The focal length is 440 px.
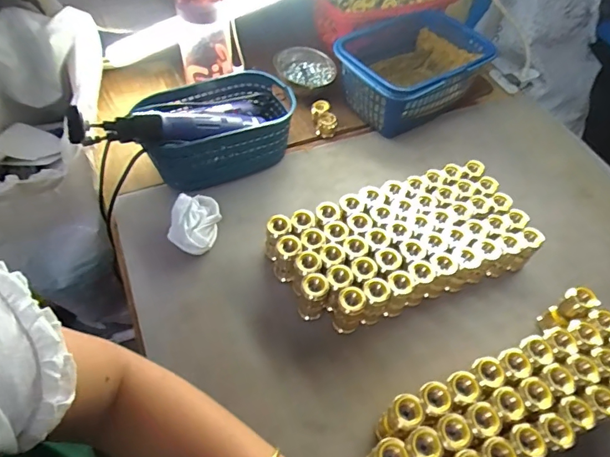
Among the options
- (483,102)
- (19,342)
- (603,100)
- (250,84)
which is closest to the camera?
(19,342)

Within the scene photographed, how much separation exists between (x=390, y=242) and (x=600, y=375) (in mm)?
259

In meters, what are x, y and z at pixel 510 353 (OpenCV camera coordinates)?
(0.212, 0.129, 0.458)

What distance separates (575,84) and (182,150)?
3.226 ft

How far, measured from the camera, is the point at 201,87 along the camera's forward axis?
0.672 m

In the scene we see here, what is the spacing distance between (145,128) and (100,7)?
0.366 meters

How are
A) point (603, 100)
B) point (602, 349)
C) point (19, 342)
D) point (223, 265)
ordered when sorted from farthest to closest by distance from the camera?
point (603, 100) → point (223, 265) → point (602, 349) → point (19, 342)

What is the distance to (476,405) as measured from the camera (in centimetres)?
42.4

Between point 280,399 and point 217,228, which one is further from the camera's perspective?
point 217,228

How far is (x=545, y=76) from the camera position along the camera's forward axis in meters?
1.046

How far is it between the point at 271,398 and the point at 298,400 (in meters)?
0.030

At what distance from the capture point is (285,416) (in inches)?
19.06

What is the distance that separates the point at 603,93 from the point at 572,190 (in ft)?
2.941

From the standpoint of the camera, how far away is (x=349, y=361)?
52.4 cm

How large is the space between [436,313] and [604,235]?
29.8cm

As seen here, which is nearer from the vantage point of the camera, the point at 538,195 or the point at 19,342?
the point at 19,342

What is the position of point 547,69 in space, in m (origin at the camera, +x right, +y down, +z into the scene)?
(0.569, -0.374, 1.038)

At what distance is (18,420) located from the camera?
0.876 ft

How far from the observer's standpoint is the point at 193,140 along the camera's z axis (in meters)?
0.591

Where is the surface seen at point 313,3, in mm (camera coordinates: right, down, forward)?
(14, -359, 709)

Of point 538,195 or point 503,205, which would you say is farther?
point 538,195

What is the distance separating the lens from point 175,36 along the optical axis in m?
0.712

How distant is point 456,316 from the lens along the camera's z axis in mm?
566
